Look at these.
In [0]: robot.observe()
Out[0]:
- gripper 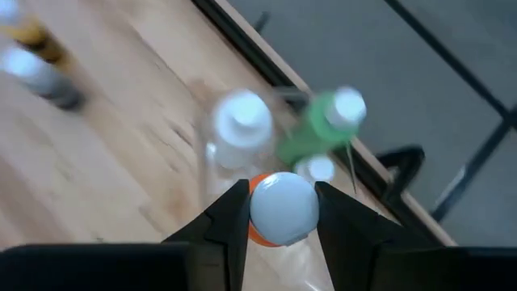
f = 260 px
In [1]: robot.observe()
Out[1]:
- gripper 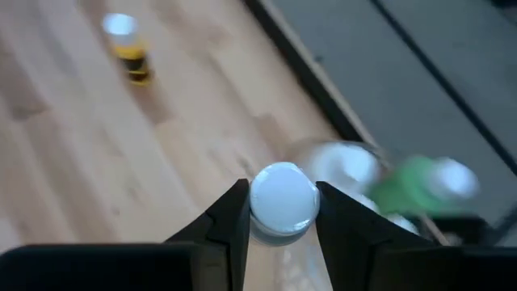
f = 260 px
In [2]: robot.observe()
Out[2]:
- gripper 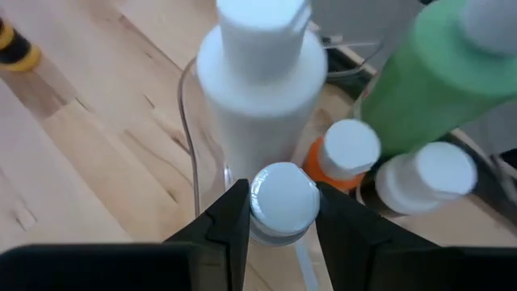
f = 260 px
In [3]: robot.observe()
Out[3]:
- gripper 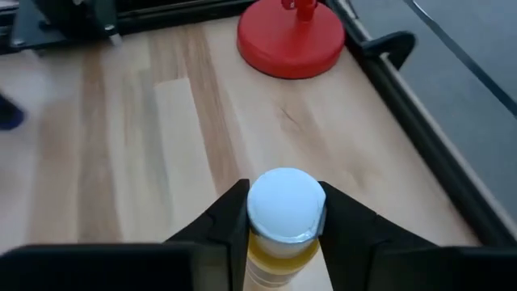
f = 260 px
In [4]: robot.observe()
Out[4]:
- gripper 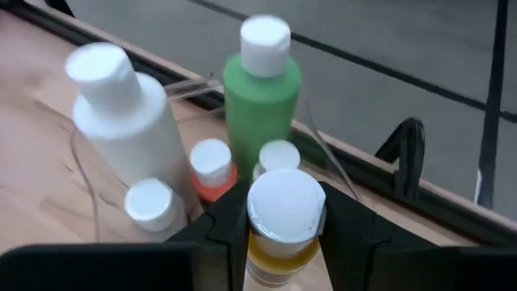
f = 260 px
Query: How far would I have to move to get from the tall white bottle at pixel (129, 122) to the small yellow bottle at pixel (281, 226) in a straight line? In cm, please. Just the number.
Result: 9.9
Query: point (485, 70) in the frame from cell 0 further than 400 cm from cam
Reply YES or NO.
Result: NO.
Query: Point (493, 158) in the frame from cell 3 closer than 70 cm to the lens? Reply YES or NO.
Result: NO.
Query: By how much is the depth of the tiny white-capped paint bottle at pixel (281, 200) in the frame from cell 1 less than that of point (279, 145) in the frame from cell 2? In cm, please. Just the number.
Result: 2.2
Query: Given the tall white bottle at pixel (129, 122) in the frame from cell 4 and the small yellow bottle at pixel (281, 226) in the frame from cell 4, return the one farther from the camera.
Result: tall white bottle
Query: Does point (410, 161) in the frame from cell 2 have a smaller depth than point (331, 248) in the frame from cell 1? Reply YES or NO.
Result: NO.
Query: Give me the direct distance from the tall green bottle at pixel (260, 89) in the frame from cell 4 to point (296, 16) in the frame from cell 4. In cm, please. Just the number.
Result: 211.0
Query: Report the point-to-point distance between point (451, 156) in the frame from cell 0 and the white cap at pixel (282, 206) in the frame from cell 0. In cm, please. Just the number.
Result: 171.0
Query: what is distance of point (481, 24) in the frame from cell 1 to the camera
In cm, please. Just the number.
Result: 188.1
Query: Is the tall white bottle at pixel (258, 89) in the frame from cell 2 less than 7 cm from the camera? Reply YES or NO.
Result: NO.
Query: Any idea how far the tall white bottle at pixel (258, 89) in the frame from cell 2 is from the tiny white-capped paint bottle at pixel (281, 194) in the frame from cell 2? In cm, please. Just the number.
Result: 3.8
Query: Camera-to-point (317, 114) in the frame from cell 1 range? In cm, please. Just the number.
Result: 39.8
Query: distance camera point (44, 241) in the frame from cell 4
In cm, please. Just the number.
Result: 23.4
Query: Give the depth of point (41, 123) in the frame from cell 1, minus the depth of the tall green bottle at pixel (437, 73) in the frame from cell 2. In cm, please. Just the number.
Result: 22.0
